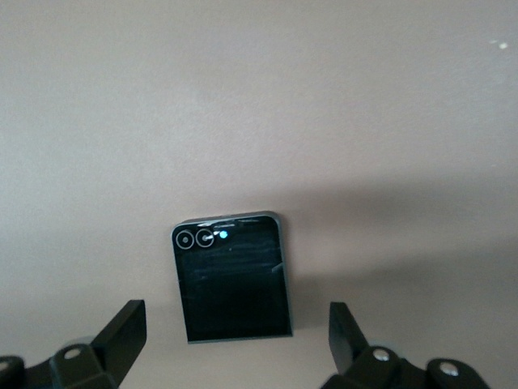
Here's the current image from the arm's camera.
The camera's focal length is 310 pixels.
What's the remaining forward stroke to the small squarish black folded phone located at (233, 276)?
4.7 cm.

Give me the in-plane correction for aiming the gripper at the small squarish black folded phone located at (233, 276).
Left: 0.7 cm, then up: 0.0 cm.

